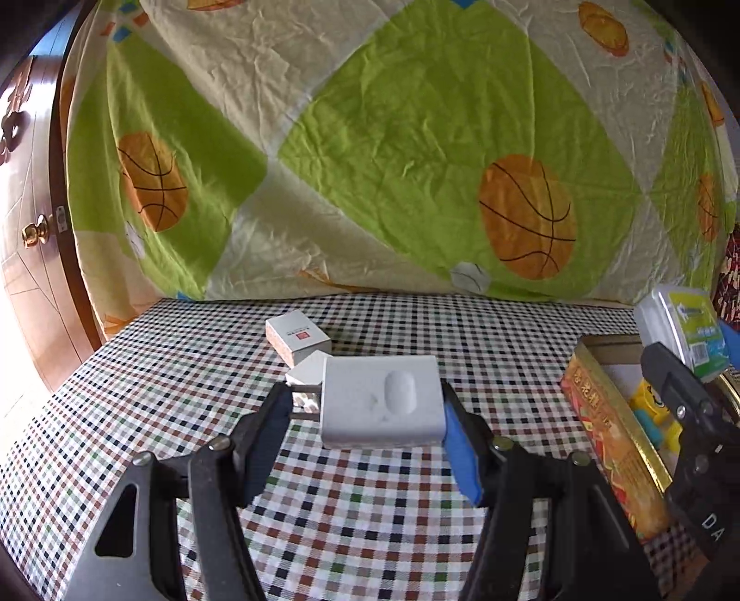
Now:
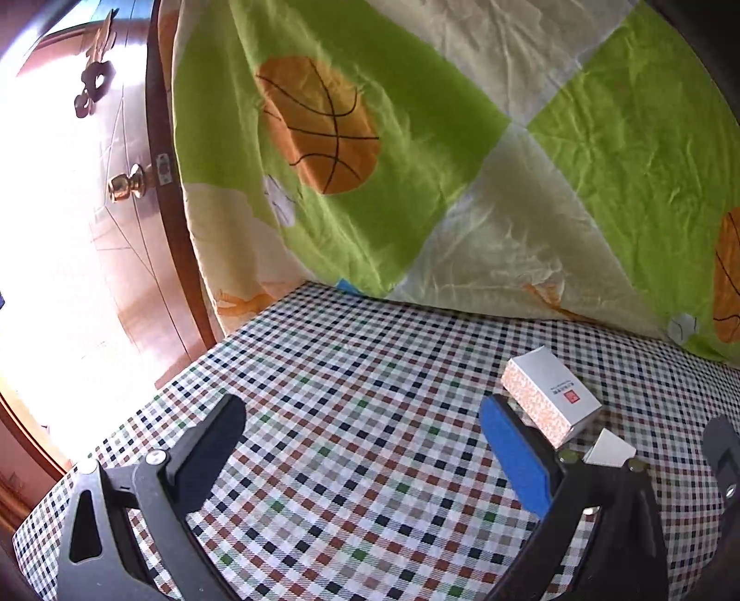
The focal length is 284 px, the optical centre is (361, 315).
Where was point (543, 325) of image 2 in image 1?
[322, 299]
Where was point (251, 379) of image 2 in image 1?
[118, 362]
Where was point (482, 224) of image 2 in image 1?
[252, 234]
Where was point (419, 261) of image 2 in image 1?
[218, 268]
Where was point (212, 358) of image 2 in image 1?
[97, 356]
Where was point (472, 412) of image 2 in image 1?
[240, 358]
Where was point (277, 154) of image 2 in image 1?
[130, 206]
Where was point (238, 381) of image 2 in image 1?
[111, 364]
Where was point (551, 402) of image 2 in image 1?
[283, 340]
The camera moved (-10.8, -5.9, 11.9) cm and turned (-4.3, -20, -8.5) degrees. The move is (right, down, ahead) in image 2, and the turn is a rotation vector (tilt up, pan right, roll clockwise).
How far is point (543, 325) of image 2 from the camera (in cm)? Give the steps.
Same point in image 1: (322, 299)
Lens distortion: too large to triangulate
Estimated depth ≈ 26.1 cm
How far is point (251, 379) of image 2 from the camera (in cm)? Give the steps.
Same point in image 1: (118, 362)
Lens distortion: too large to triangulate
Estimated depth ≈ 23.1 cm
